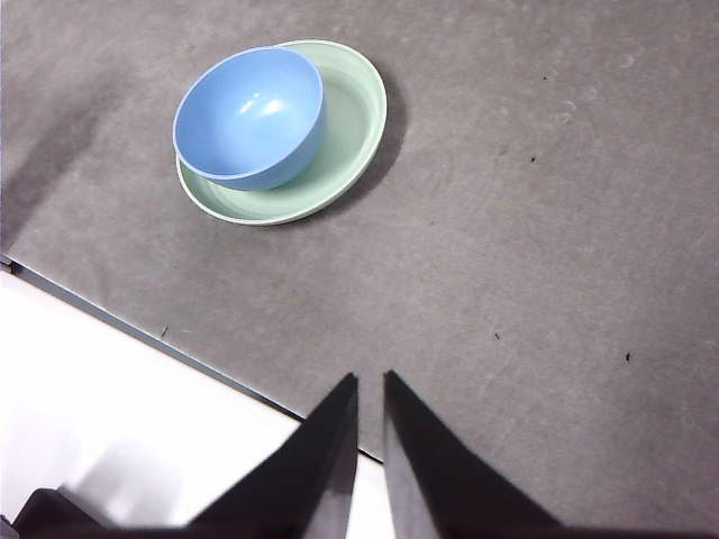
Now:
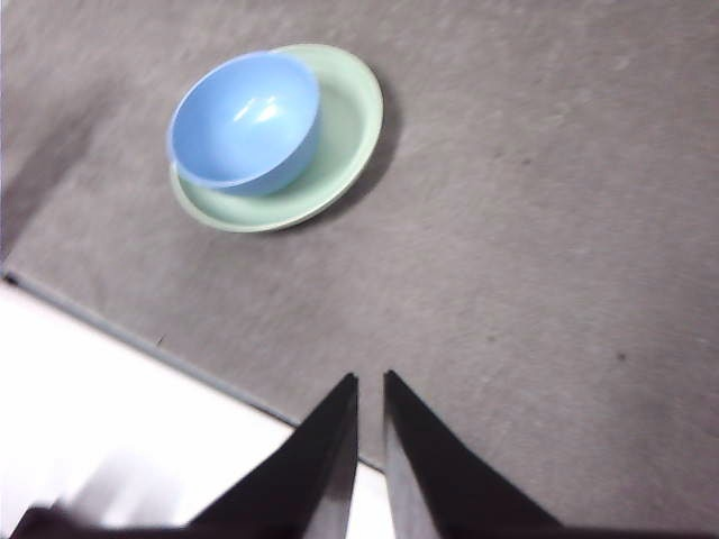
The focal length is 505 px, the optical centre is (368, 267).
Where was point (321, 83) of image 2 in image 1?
[326, 78]
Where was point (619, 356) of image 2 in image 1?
[625, 356]
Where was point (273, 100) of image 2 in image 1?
[278, 94]
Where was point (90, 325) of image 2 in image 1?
[93, 317]
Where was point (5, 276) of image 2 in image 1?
[7, 266]
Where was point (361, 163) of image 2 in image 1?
[366, 157]
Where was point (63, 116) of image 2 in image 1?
[67, 107]
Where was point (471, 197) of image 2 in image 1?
[477, 193]
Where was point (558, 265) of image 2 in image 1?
[565, 263]
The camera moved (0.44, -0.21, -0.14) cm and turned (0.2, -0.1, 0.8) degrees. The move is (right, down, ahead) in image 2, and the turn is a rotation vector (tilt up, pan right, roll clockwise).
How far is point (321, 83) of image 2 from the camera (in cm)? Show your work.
Match in image 1: (326, 78)
Lens distortion: small
Without the rotation = (326, 78) rotated by (-0.2, 0.1, -0.8) degrees = (324, 81)
Disparity in x = 324 − 321 = 3 px, too small to triangulate
Estimated depth ≈ 48.6 cm
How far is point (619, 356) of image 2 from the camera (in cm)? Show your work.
Match in image 1: (625, 356)
Lens distortion: small
Without the rotation = (625, 356) rotated by (-0.2, 0.1, -0.8) degrees = (628, 354)
Disparity in x = 628 − 619 = 9 px, too small to triangulate
Estimated depth ≈ 33.0 cm
